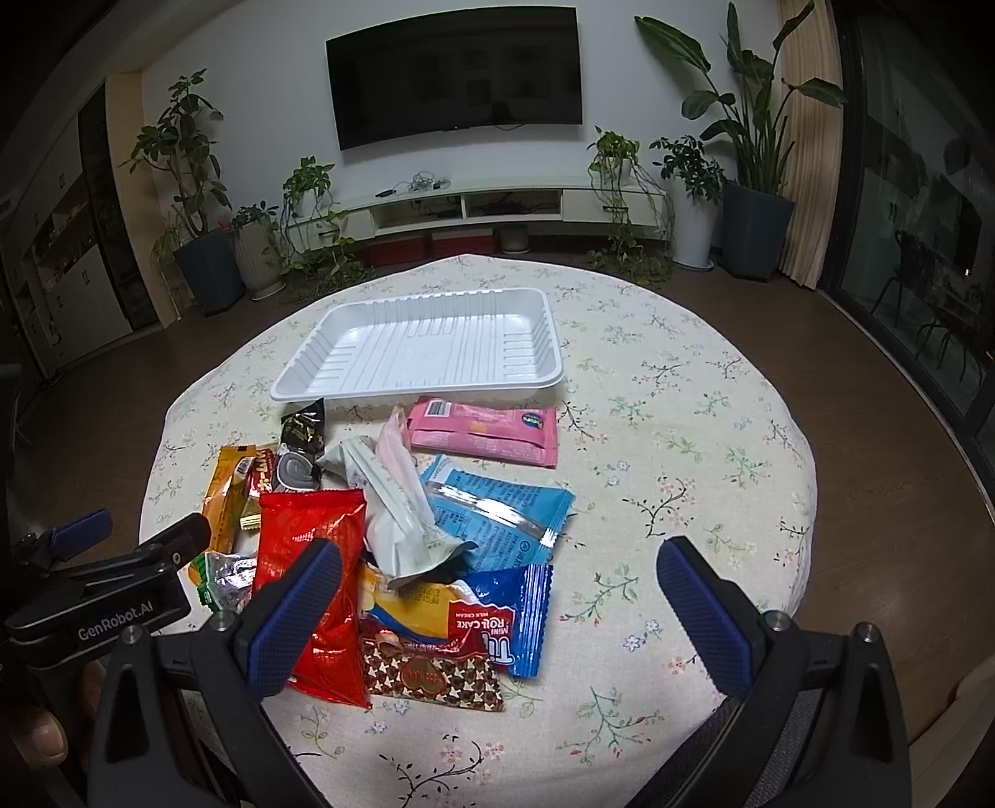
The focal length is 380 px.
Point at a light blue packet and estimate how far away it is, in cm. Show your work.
Pixel: (513, 523)
Edges: (432, 506), (555, 540)
Apparent size = √((555 - 432)² + (540 - 506)²) = 128 px
Physical size ≈ 7.7 cm
Distance from the camera = focal length · physical size / apparent size = 380 · 7.7 / 128 = 22.9 cm
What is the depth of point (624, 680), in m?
0.162
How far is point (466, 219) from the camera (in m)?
1.760
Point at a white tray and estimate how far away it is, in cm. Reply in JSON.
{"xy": [489, 337], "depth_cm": 41.5}
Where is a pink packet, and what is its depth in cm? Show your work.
Pixel: (520, 436)
Edges: (481, 457), (485, 407)
Apparent size = √((485 - 481)² + (457 - 407)²) = 50 px
Physical size ≈ 3.8 cm
Distance from the camera = focal length · physical size / apparent size = 380 · 3.8 / 50 = 28.9 cm
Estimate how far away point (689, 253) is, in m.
1.726
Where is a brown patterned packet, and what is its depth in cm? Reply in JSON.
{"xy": [398, 672], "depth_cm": 16.6}
